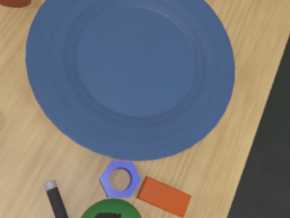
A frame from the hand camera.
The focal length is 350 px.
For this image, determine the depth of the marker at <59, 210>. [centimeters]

~37.9 centimeters

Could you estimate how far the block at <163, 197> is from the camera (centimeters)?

~39.7 centimeters

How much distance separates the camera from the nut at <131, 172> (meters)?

~0.391 meters

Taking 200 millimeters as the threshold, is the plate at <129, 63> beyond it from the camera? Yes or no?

Yes

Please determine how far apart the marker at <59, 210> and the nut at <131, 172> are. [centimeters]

~8.0 centimeters

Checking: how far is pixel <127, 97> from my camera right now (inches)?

~16.8 inches

